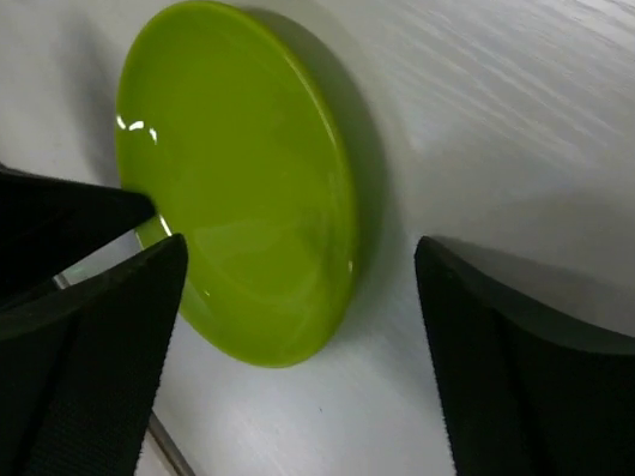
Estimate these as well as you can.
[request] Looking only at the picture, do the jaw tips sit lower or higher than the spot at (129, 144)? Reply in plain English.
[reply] The jaw tips are lower in the picture.
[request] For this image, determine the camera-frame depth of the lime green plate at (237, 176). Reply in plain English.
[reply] I'd say 0.19 metres.
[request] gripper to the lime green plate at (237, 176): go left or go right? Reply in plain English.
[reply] The answer is left.
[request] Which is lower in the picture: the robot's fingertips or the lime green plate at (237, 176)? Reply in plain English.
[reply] In the picture, the robot's fingertips appear lower than the lime green plate at (237, 176).
